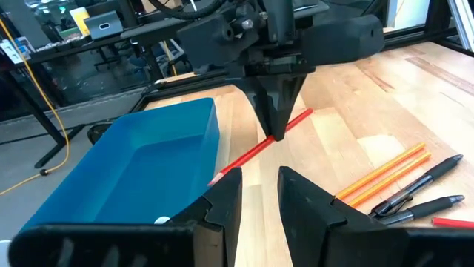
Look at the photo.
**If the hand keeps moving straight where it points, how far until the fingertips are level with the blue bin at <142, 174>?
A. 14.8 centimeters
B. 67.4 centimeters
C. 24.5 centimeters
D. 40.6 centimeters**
C.

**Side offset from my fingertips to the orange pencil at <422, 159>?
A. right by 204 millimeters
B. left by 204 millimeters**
A.

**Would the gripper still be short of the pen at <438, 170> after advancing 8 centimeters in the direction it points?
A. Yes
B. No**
A.

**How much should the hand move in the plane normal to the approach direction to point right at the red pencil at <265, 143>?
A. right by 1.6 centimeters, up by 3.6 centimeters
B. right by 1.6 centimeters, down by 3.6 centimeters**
B.

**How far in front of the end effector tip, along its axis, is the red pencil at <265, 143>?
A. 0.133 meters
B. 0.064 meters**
A.

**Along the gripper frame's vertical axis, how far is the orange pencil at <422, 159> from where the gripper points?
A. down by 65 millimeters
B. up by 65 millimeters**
A.

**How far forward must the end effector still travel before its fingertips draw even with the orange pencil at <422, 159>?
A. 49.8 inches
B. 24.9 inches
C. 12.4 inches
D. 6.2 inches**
D.

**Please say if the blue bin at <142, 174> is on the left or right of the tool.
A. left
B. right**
A.

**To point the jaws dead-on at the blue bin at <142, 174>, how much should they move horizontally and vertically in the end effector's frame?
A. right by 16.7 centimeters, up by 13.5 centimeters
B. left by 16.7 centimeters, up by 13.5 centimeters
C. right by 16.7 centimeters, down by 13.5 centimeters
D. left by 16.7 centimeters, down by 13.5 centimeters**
D.

